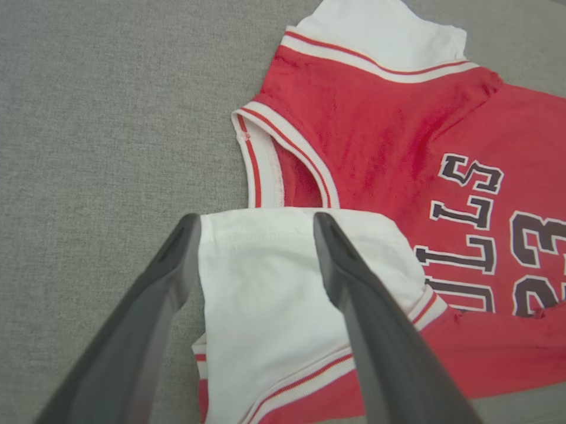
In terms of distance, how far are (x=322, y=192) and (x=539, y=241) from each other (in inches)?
7.33

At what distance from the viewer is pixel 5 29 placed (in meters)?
0.17

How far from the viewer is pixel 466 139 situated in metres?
0.24

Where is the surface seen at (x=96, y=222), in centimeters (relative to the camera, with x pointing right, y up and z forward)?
(-10.8, -0.6, 15.5)

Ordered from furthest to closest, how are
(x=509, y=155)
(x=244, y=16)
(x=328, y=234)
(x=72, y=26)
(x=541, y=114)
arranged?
1. (x=541, y=114)
2. (x=509, y=155)
3. (x=244, y=16)
4. (x=72, y=26)
5. (x=328, y=234)

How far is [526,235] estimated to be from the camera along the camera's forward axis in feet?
0.78

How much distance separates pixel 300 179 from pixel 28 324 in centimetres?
17.6

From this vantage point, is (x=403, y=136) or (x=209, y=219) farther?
(x=403, y=136)

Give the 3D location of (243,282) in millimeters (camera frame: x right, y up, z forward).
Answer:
(-23, -40, 163)

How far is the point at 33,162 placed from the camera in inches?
5.96

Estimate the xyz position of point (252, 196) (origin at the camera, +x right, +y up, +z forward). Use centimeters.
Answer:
(-1.9, 1.0, 17.8)

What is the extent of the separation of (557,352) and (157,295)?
0.27 m

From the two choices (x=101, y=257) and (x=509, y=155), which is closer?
(x=101, y=257)

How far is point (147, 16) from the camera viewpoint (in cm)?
19.7

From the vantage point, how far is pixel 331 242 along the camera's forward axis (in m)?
0.09

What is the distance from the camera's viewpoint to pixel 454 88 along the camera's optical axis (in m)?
0.24

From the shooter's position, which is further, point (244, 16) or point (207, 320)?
point (244, 16)

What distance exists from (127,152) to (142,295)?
0.13m

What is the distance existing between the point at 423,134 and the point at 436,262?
94mm

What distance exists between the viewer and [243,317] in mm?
157

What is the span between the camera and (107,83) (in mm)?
175

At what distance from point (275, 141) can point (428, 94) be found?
136mm

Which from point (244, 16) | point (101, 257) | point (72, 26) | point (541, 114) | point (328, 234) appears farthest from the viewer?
point (541, 114)
